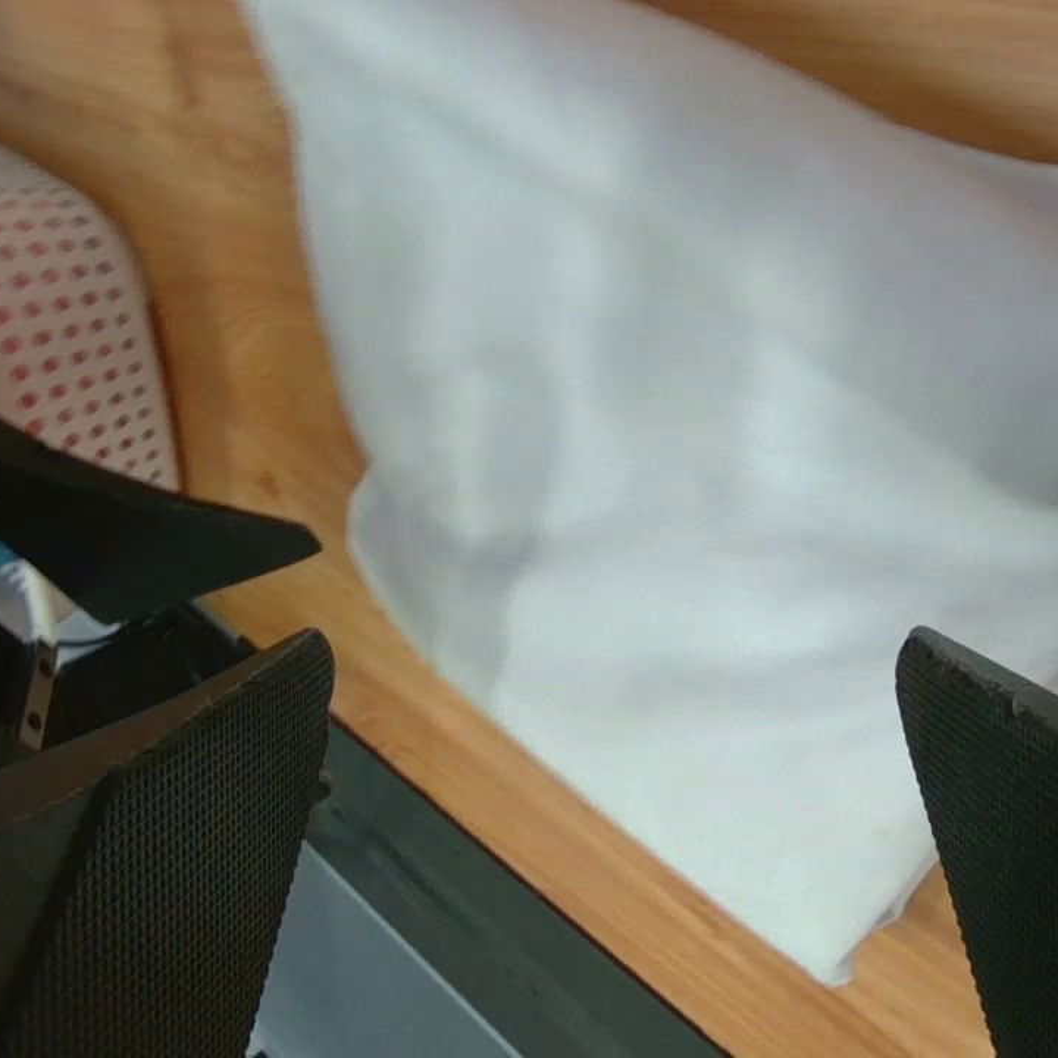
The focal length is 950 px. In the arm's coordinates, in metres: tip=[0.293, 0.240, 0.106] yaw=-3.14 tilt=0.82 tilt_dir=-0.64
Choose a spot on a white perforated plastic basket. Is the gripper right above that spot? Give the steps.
White perforated plastic basket: at (38, 288)
Spot straight below the gripper: (819, 514)
Offset right in the picture ≈ -0.347 m
Offset up in the picture ≈ 0.009 m
Picture right, in the arm's axes = (cos(yaw), sin(yaw)) = (cos(-3.14), sin(-3.14)) = (-1.000, -0.002)
Picture up, in the arm's axes = (-sin(yaw), cos(yaw)) = (0.002, -1.000)
Move = offset right * picture right + offset up * picture up = -0.347 * (-1.000, -0.002) + 0.009 * (0.002, -1.000) = (0.347, -0.008) m
New position = tip + move = (0.293, 0.240) + (0.347, -0.008) = (0.640, 0.232) m
Distance to move = sqrt(0.347^2 + (-0.008)^2) = 0.347 m
Lined up (within 0.02 m)? 0.347 >= 0.02, so no
